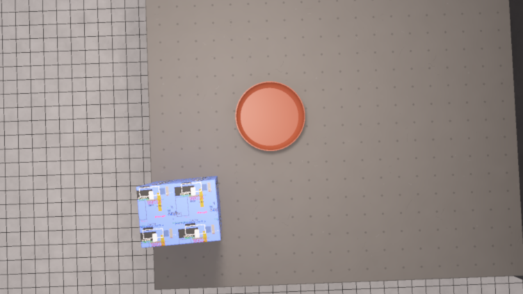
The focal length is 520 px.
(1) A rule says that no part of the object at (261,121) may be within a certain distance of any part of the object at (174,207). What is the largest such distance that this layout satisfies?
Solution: approx. 0.091 m
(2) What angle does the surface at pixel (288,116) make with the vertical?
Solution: approx. 90 degrees
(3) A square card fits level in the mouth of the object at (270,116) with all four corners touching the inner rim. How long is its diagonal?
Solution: approx. 0.138 m
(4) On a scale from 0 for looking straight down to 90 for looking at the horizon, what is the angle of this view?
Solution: approx. 4 degrees
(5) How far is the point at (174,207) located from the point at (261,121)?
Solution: approx. 0.314 m
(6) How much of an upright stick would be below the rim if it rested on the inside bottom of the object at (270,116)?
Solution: approx. 0.018 m
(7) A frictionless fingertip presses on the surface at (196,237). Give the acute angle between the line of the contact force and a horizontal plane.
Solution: approx. 90 degrees
